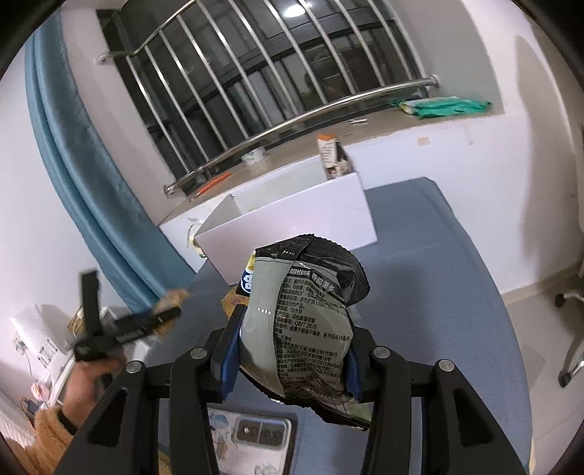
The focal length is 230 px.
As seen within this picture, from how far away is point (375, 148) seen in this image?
1.430 ft

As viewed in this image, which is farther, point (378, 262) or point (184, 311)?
point (184, 311)

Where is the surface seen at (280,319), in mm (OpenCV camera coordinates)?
(-3, 26, 84)

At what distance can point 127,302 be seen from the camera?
85.9 cm

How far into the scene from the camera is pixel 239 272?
39.7 centimetres

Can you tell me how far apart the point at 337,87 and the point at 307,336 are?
95.5 centimetres

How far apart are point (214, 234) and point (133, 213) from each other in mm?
526

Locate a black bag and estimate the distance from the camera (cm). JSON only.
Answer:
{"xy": [305, 322], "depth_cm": 8.3}

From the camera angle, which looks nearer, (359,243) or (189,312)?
(359,243)

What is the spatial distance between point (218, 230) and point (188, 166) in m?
0.87

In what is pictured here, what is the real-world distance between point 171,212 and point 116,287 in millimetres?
444

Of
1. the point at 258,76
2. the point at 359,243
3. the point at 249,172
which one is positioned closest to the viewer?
the point at 359,243

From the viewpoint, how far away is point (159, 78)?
761 mm

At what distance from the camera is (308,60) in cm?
66.2

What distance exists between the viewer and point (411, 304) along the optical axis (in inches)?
8.75

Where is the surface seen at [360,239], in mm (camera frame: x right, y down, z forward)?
(111, -19, 334)

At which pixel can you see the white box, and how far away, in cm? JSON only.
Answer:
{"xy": [292, 219], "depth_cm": 32.5}

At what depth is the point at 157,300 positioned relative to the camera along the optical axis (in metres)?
0.76

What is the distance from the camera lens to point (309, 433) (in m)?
0.16
